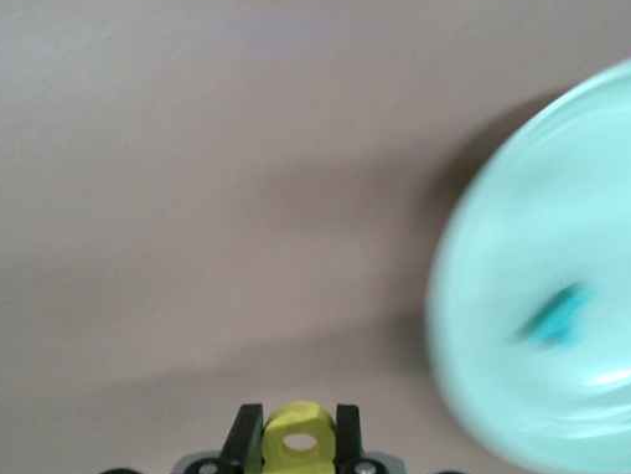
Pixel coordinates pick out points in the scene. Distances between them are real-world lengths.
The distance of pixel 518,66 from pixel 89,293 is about 21.7 cm.
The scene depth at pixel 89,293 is 22.4 cm.
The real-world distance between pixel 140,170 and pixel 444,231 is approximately 13.8 cm.
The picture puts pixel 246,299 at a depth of 22.8 cm.
